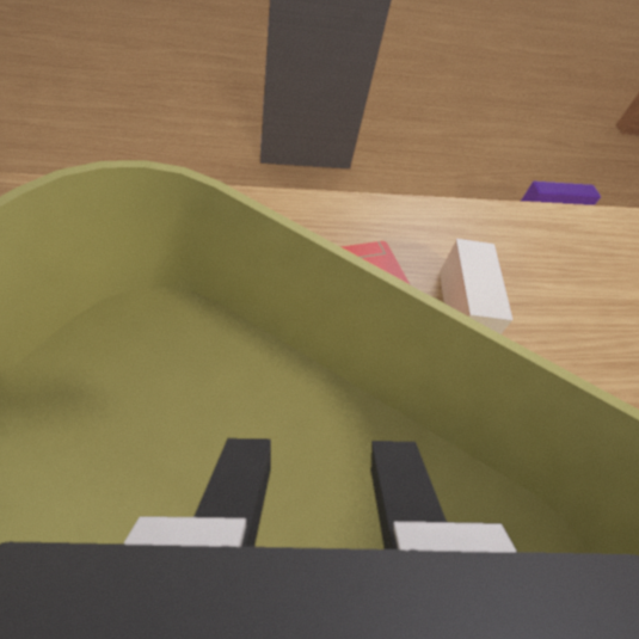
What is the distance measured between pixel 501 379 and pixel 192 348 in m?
0.153

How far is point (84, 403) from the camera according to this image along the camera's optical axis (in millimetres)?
225

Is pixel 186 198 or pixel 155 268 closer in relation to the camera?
pixel 186 198

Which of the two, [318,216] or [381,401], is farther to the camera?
[318,216]

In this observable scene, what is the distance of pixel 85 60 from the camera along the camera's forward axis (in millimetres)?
1928

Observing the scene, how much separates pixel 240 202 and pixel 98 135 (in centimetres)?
174.0

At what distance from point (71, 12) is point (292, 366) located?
2.583m

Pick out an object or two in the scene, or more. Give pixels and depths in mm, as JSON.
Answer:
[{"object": "bin", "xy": [278, 346], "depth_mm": 260}, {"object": "block", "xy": [475, 284], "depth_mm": 273}]

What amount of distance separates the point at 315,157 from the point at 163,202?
158.0 cm

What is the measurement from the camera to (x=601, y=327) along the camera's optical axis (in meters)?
0.311

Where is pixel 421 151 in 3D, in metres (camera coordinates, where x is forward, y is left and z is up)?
(1.917, -0.407, 0.676)

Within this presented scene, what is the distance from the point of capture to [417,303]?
18.9 cm

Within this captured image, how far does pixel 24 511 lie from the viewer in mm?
194

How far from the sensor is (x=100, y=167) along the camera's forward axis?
203 millimetres

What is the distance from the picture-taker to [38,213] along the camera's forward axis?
0.650 feet

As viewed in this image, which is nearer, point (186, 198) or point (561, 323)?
point (186, 198)

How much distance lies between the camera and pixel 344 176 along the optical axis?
68.69 inches

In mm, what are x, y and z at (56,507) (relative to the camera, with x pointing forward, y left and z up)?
(197, 109, -78)
